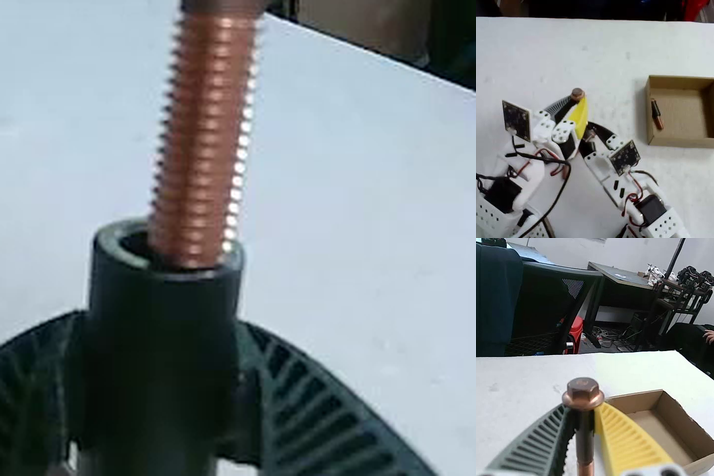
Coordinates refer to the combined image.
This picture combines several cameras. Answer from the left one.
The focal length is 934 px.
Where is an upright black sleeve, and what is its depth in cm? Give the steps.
Position in the image: (157, 395)
Endpoints: (71, 364), (237, 391)
Apparent size = sqrt((237 - 71)^2 + (391 - 364)^2) = 168 px
True size: about 2.2 cm
Distance from the camera = focal length * true size / apparent size = 934 * 2.2 / 168 = 12.2 cm
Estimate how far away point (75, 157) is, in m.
0.407
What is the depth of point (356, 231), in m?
0.374
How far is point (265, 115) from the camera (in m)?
0.454
